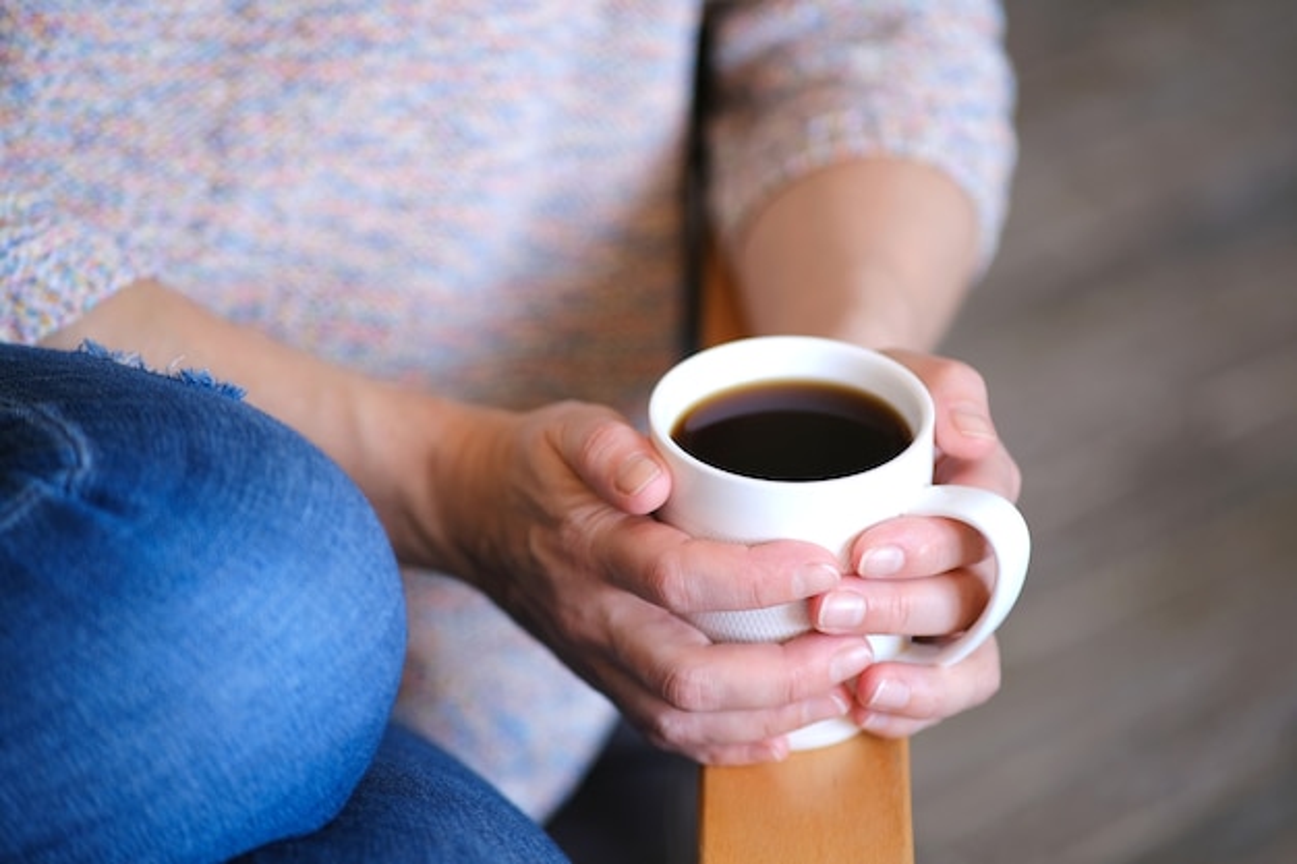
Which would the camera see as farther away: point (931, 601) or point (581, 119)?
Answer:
Point (581, 119).
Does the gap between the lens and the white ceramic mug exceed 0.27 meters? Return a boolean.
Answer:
True
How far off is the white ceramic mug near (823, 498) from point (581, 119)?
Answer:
0.313 meters.
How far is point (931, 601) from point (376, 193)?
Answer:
0.315 meters.
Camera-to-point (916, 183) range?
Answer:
0.898 meters.
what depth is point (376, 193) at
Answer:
0.892 meters.
